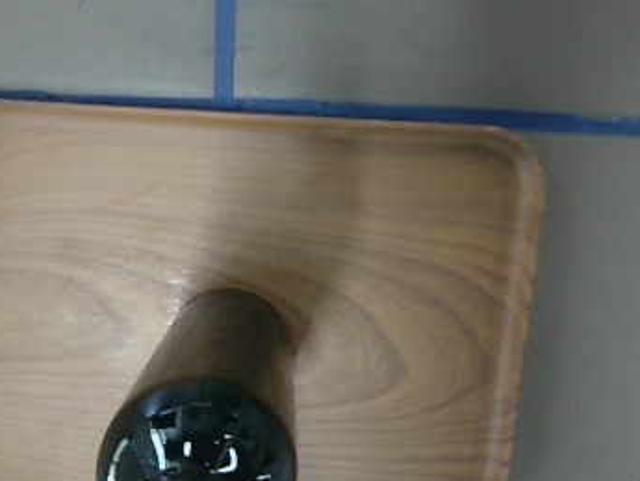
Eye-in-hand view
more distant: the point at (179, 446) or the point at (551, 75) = the point at (551, 75)
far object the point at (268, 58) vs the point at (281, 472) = the point at (268, 58)
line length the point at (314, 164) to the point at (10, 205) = 6 in
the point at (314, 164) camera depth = 17 in
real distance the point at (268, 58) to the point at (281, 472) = 8 in
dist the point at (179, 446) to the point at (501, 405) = 9 in
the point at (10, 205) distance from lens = 17 in
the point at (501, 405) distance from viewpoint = 18 in
